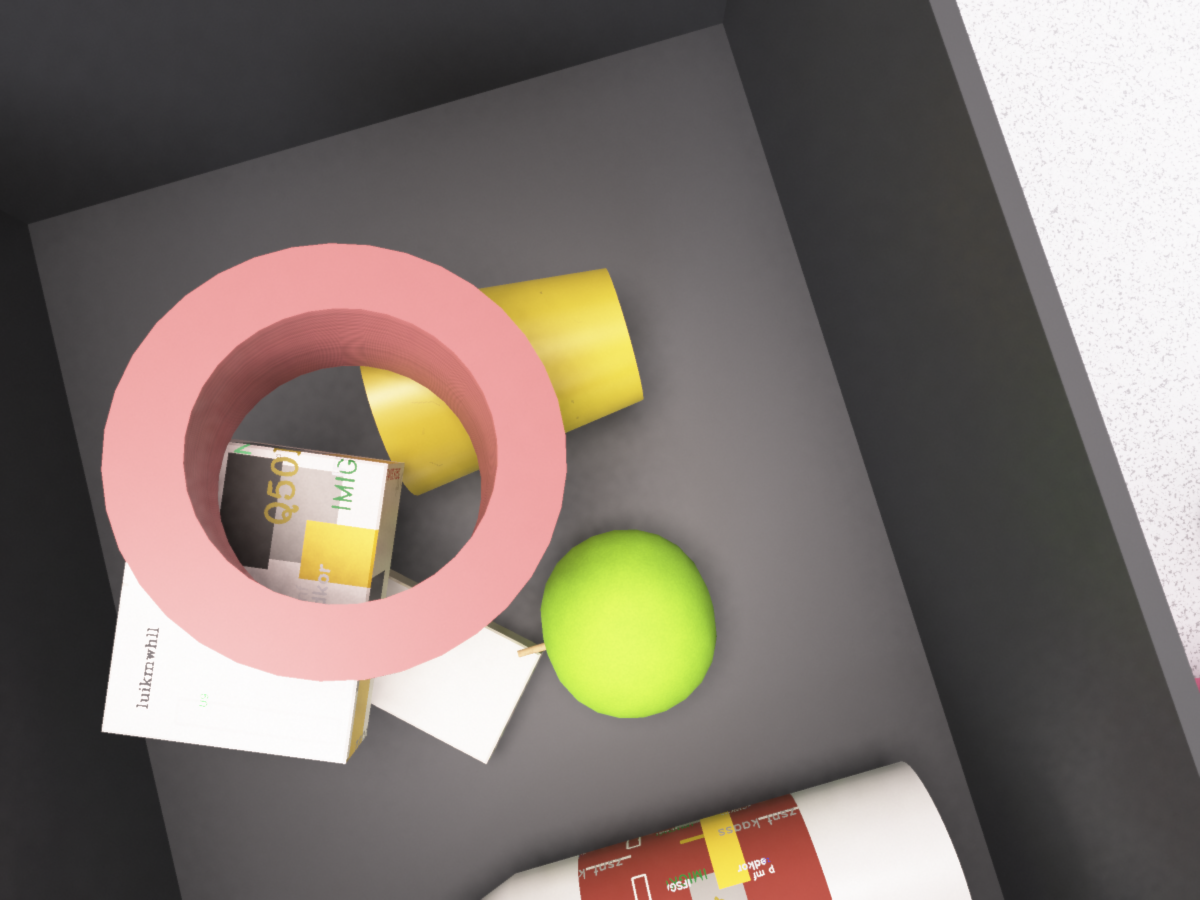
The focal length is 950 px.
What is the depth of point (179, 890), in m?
0.352
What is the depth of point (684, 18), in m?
0.370
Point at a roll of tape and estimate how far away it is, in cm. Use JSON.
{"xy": [280, 342], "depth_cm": 25.6}
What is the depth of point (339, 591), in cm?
27.9
